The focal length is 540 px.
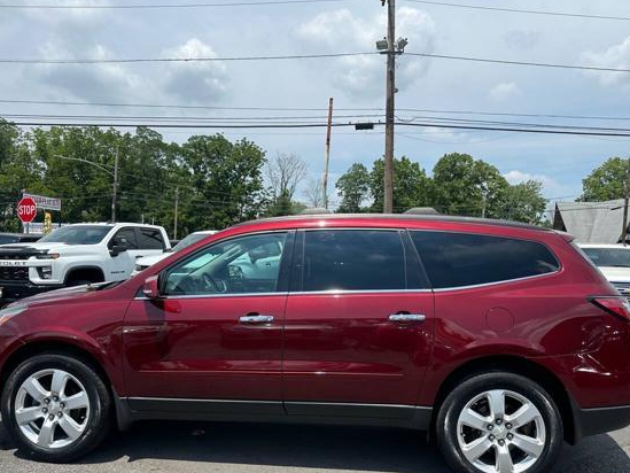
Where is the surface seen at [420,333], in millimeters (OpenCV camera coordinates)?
(717, 660, 3683)

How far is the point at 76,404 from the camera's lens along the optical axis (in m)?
3.96

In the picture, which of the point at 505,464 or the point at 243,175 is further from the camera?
the point at 243,175

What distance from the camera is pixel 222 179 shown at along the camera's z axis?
225ft

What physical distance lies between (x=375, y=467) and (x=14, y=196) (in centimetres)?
7688

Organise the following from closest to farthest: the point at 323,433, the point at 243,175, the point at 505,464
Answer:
the point at 505,464 < the point at 323,433 < the point at 243,175

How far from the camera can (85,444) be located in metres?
3.94

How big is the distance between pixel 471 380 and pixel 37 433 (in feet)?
10.5

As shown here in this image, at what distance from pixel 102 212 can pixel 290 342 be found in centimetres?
7332

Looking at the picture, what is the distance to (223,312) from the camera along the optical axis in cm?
385

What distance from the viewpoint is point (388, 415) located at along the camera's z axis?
374cm

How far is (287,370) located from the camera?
377 centimetres

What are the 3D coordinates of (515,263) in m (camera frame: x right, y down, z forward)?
(1.44, 0.19, 3.91)

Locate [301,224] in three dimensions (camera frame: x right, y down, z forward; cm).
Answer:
(-10, -9, 408)

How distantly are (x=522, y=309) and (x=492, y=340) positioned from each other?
12.0 inches

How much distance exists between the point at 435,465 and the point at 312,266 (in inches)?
69.8

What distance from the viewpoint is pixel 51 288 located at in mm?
9540

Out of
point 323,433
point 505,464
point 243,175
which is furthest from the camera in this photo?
point 243,175

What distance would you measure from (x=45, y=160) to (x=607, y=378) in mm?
78533

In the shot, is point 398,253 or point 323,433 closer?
point 398,253

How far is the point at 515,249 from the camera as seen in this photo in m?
3.97

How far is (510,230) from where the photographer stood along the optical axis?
4072 mm

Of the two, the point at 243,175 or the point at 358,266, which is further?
the point at 243,175
